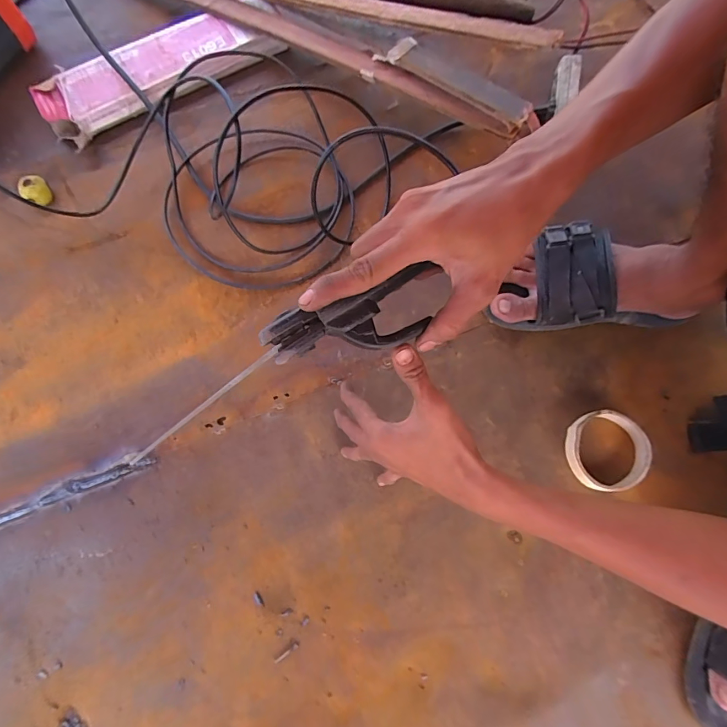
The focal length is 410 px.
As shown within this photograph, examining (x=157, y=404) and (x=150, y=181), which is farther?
(x=150, y=181)

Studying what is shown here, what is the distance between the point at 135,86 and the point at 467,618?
2.485ft

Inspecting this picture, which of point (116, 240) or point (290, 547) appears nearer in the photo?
point (290, 547)

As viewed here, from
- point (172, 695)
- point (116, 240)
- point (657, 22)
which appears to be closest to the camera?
point (657, 22)

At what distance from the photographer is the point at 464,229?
0.262 meters

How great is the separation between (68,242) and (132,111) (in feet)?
0.642

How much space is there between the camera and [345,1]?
517mm

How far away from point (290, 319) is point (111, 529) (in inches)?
13.40

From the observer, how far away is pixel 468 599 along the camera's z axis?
0.425 meters

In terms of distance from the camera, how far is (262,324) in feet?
1.653

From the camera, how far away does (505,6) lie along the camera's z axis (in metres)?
0.606

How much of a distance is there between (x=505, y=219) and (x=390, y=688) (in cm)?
44.5

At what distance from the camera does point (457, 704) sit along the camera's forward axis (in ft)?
1.302

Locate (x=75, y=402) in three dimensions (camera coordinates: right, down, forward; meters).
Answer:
(-0.334, 0.046, 0.460)

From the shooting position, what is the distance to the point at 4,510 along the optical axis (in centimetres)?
41.9

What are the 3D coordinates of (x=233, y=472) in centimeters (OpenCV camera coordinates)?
(-14.6, 12.3, 44.5)

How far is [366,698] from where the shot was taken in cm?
39.7

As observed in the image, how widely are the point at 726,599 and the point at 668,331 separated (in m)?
0.364

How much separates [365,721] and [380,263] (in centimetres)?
43.7

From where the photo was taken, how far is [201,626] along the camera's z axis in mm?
408

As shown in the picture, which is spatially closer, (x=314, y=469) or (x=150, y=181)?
(x=314, y=469)

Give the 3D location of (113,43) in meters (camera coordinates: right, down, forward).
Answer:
(-0.368, -0.466, 0.606)

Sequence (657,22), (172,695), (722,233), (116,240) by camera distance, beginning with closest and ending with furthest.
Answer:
(657,22) < (722,233) < (172,695) < (116,240)
